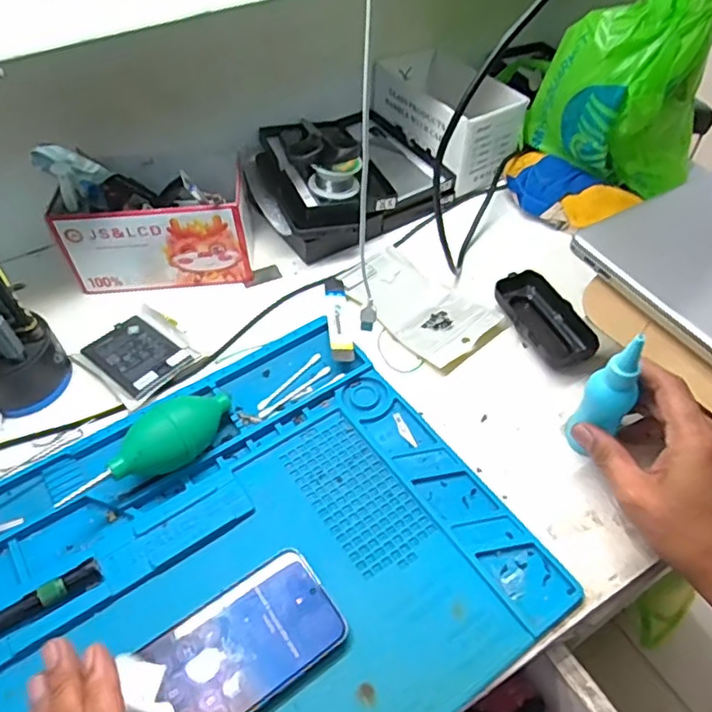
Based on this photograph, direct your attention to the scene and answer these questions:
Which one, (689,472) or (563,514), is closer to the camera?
(689,472)

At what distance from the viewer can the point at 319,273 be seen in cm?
61.3

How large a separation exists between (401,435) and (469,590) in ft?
0.430

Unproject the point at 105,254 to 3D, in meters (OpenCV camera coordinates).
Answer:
(-0.245, -0.099, 0.574)

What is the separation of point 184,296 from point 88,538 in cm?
25.7

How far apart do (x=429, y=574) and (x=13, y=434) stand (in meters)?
0.357

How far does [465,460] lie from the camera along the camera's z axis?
469 mm

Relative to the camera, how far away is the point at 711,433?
1.233 ft

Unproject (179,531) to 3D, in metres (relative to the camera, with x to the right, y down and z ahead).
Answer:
(-0.129, 0.128, 0.430)

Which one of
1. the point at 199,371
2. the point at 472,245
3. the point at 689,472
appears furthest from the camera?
the point at 472,245

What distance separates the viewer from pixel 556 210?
2.159 ft

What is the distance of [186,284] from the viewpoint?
60.4cm

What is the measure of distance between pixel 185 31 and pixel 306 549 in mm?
520

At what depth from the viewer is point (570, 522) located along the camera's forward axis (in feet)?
1.430

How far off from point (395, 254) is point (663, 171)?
1.067ft

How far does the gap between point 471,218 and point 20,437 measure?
50.2 centimetres

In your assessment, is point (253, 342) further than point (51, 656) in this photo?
Yes

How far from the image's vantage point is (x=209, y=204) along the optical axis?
1.790 ft

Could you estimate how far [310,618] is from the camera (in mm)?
385

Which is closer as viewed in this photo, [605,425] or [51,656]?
[51,656]

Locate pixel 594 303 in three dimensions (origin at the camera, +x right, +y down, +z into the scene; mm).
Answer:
(205, -45, 505)

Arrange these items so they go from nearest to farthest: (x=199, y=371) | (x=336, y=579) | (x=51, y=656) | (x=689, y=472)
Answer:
(x=51, y=656) < (x=689, y=472) < (x=336, y=579) < (x=199, y=371)

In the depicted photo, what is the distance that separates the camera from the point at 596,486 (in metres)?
0.452
